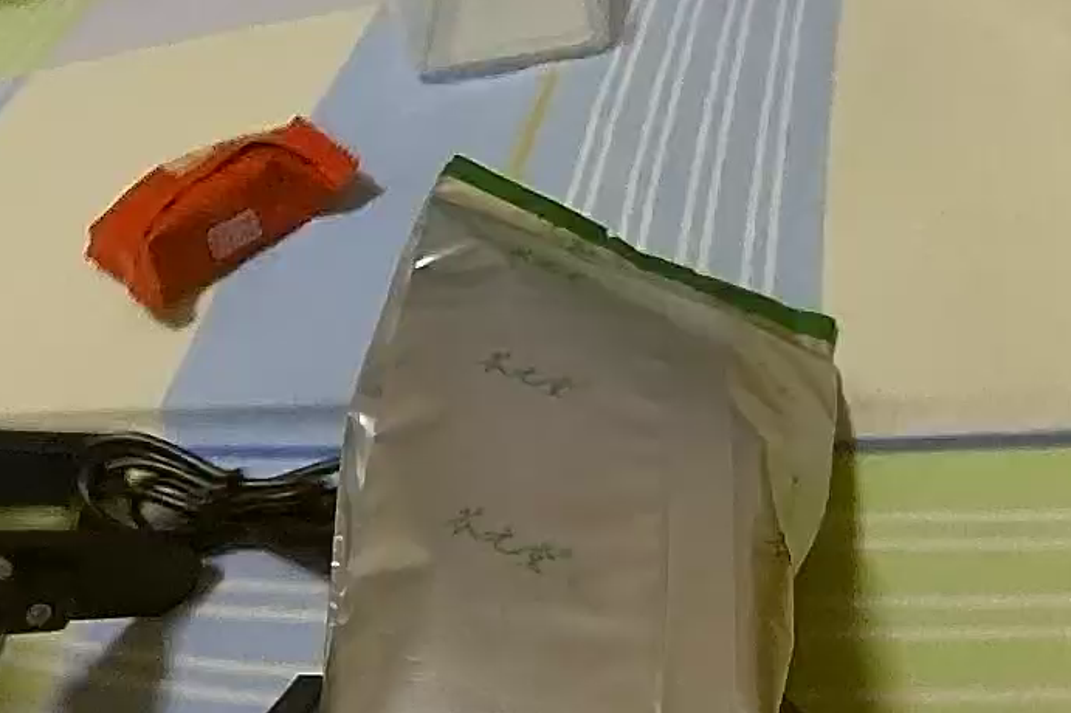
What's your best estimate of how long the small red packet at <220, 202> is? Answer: 6.3 cm
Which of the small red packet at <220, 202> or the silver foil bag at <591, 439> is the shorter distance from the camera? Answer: The silver foil bag
